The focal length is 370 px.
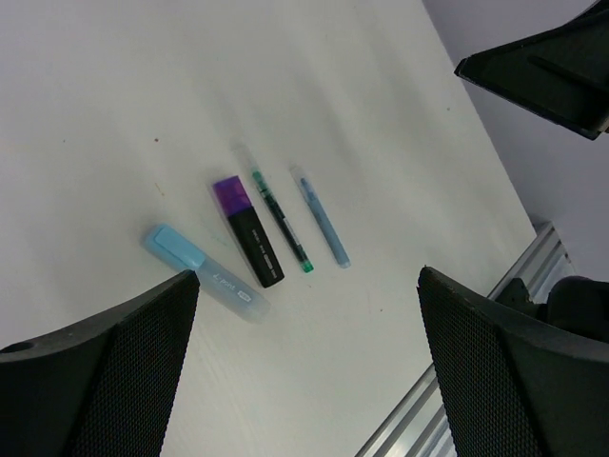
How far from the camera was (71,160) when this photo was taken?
28.2cm

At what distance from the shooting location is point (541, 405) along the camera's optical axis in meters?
0.069

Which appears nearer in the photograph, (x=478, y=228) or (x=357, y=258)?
(x=357, y=258)

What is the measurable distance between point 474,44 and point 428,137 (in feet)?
0.888

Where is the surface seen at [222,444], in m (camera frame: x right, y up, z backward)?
(-0.069, -0.168, -0.291)

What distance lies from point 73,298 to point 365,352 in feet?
0.899

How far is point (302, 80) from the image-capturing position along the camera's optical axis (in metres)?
0.441

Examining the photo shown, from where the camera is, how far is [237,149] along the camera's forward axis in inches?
14.45

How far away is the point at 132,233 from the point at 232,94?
17.6cm

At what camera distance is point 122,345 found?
90mm

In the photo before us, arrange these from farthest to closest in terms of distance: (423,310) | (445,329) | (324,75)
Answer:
(324,75) → (423,310) → (445,329)

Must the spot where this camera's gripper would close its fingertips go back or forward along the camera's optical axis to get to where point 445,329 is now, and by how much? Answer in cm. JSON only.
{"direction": "back", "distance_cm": 3.1}

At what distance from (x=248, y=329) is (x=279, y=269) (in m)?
0.060

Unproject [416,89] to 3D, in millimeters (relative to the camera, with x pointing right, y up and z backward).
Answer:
(165, 217, -574)

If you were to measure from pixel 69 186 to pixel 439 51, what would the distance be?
0.615 meters

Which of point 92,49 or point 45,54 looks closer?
point 45,54

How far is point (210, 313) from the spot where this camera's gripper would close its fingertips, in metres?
0.190

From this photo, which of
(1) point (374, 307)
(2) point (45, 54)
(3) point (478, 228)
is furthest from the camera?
(3) point (478, 228)

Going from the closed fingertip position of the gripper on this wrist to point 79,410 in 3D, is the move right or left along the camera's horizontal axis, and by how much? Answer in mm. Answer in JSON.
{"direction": "left", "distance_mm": 45}

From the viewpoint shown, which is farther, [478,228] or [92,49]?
[478,228]

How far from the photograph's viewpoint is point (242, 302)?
0.318 metres

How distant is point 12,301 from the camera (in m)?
0.242

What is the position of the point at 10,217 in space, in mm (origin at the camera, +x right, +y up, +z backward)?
(-205, 9, -252)

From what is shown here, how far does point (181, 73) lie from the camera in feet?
1.159

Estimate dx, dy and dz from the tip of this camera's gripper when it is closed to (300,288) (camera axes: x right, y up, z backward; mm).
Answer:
(-8, -38, -218)

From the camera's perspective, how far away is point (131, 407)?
95mm

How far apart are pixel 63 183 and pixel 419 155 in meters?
0.433
